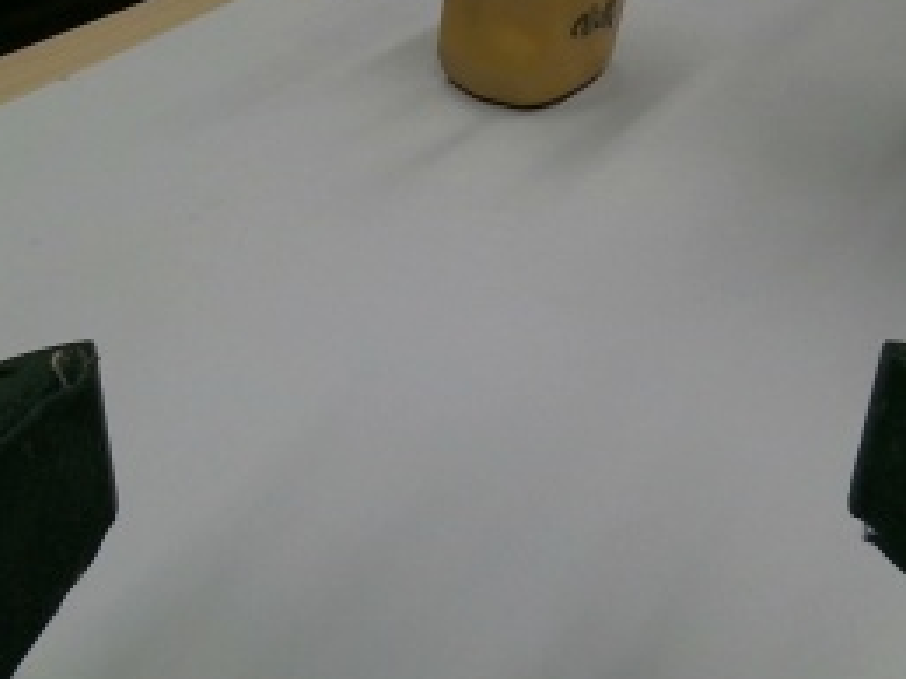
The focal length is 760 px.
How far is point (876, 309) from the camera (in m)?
0.24
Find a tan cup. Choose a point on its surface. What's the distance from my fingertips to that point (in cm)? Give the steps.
Where the fingertips would meet: pixel (495, 418), depth ≈ 11.4 cm
Tan cup: pixel (529, 8), depth ≈ 29.9 cm
Forward = object depth − fingertip depth = 29.9 − 11.4 = 18.5 cm
Right of the fingertips ≈ 3.0 cm
Down from the fingertips ≈ -14.9 cm
Distance = √(forward² + right² + down²) = √(18.5² + 3.0² + (-14.9)²) = 23.9 cm
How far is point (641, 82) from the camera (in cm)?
34.6
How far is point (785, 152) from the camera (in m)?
0.30
